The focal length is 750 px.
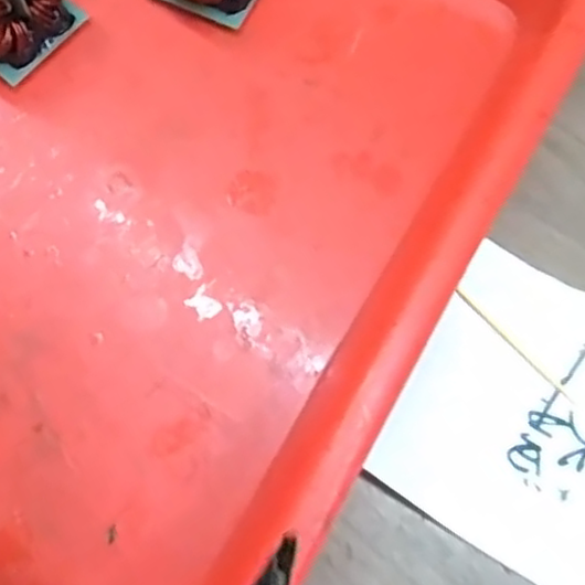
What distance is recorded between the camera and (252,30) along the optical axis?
30.4 cm

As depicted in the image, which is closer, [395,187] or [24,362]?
[24,362]

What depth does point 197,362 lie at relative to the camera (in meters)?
0.269

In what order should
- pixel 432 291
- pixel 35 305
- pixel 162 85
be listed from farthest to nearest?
1. pixel 162 85
2. pixel 35 305
3. pixel 432 291

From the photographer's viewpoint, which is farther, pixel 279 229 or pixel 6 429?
pixel 279 229

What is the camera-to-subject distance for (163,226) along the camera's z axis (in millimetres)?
281

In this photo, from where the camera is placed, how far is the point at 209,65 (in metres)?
0.300

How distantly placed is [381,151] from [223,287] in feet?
0.266

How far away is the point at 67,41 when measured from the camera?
0.297 metres

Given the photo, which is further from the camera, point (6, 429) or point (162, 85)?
point (162, 85)

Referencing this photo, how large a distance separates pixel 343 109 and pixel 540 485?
0.148 meters

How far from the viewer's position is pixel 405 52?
304 mm

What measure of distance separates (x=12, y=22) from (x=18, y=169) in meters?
0.059

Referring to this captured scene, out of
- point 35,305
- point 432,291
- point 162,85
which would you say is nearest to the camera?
point 432,291

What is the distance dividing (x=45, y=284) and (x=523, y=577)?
0.184 metres

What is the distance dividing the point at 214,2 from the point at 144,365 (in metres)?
0.148

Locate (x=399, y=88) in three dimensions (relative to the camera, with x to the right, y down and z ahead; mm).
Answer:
(42, -82, 300)

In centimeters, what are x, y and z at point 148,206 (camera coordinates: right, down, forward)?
(-5.5, -3.3, 28.3)

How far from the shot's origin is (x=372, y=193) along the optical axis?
28.9 cm

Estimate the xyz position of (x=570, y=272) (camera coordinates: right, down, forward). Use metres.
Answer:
(0.098, -0.009, 0.288)

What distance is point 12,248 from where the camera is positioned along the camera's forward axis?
274 mm

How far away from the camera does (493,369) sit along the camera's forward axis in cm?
27.5

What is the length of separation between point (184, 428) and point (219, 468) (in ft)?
0.056
